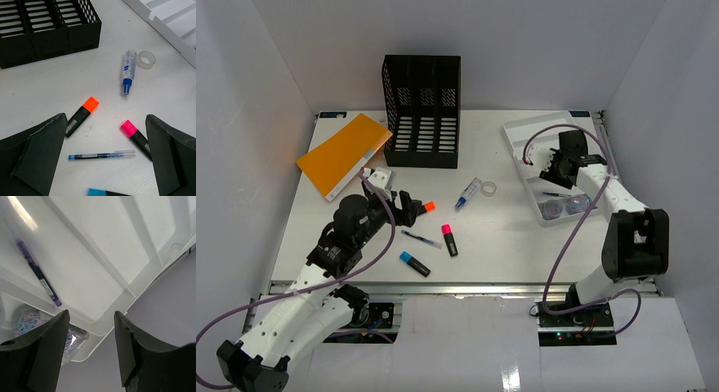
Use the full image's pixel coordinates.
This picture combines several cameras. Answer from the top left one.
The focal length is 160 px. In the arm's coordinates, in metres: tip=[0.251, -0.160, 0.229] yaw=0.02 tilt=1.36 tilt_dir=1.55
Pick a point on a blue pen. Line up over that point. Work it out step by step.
Blue pen: pixel (102, 154)
Where the gripper would land: (89, 152)
Error right in the picture ≈ 0.026 m
Error up in the picture ≈ -0.006 m
Picture right, in the arm's axes = (cos(yaw), sin(yaw)) = (cos(0.02), sin(0.02)) = (1.000, 0.020)
Picture up, in the arm's axes = (-sin(yaw), cos(yaw)) = (-0.020, 1.000)
Move = error right · picture right + error up · picture up = 0.026 · (1.000, 0.020) + (-0.006) · (-0.020, 1.000) = (0.026, -0.005) m
Goal = tip + move = (0.251, -0.160) + (0.026, -0.005) = (0.277, -0.165) m
Distance to move = √(0.026² + (-0.005)²) = 0.026 m
Lined up to begin with (within 0.02 m)? 0.026 ≥ 0.02, so no
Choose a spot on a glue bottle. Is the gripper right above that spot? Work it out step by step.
Glue bottle: pixel (128, 71)
Where the gripper would land: (89, 152)
Error right in the picture ≈ 0.083 m
Error up in the picture ≈ 0.193 m
Picture right, in the arm's axes = (cos(yaw), sin(yaw)) = (cos(0.02), sin(0.02)) = (1.000, 0.020)
Picture up, in the arm's axes = (-sin(yaw), cos(yaw)) = (-0.020, 1.000)
Move = error right · picture right + error up · picture up = 0.083 · (1.000, 0.020) + 0.193 · (-0.020, 1.000) = (0.079, 0.195) m
Goal = tip + move = (0.251, -0.160) + (0.079, 0.195) = (0.330, 0.035) m
Distance to move = √(0.079² + 0.195²) = 0.210 m
Lined up (within 0.02 m)? 0.210 ≥ 0.02, so no
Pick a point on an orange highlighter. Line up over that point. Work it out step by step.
Orange highlighter: pixel (81, 115)
Where the gripper would land: (89, 152)
Error right in the picture ≈ -0.023 m
Error up in the picture ≈ 0.074 m
Picture right, in the arm's axes = (cos(yaw), sin(yaw)) = (cos(0.02), sin(0.02)) = (1.000, 0.020)
Picture up, in the arm's axes = (-sin(yaw), cos(yaw)) = (-0.020, 1.000)
Move = error right · picture right + error up · picture up = -0.023 · (1.000, 0.020) + 0.074 · (-0.020, 1.000) = (-0.024, 0.074) m
Goal = tip + move = (0.251, -0.160) + (-0.024, 0.074) = (0.227, -0.086) m
Distance to move = √((-0.024)² + 0.074²) = 0.078 m
Lined up to begin with (within 0.02 m)? 0.078 ≥ 0.02, so no
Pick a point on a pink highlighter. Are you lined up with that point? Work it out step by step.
Pink highlighter: pixel (135, 138)
Where the gripper would land: (89, 152)
Error right in the picture ≈ 0.098 m
Error up in the picture ≈ 0.031 m
Picture right, in the arm's axes = (cos(yaw), sin(yaw)) = (cos(0.02), sin(0.02)) = (1.000, 0.020)
Picture up, in the arm's axes = (-sin(yaw), cos(yaw)) = (-0.020, 1.000)
Move = error right · picture right + error up · picture up = 0.098 · (1.000, 0.020) + 0.031 · (-0.020, 1.000) = (0.097, 0.033) m
Goal = tip + move = (0.251, -0.160) + (0.097, 0.033) = (0.348, -0.127) m
Distance to move = √(0.097² + 0.033²) = 0.102 m
Lined up (within 0.02 m)? 0.102 ≥ 0.02, so no
